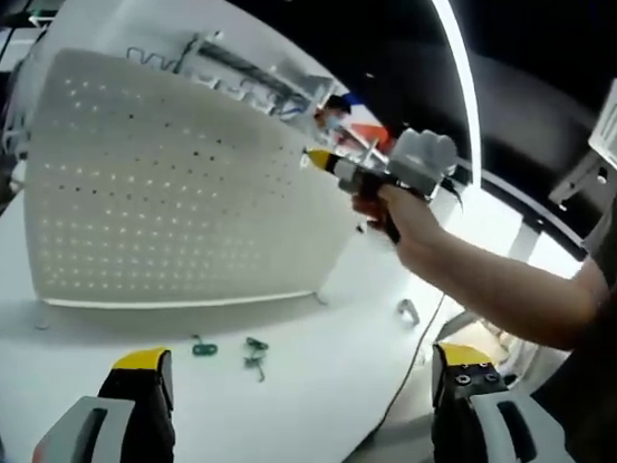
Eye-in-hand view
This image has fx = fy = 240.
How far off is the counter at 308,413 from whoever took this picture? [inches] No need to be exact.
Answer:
It's about 12 inches away.
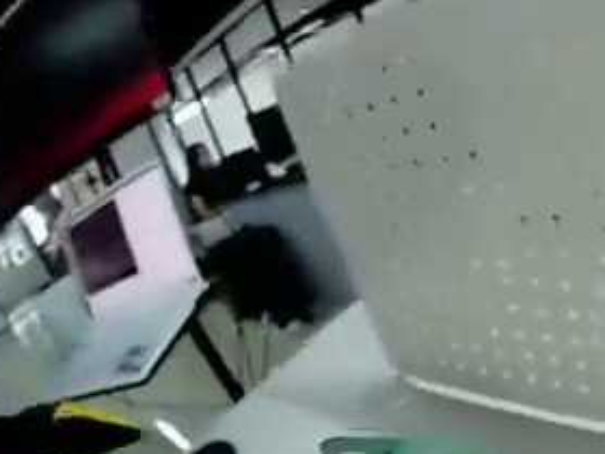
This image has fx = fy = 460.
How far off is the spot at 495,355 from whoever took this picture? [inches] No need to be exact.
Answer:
It's about 15 inches away.
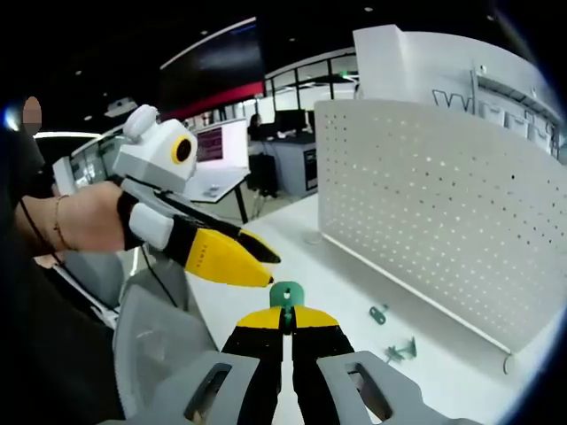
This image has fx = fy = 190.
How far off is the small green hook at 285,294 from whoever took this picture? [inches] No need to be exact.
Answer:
It's about 5 inches away.
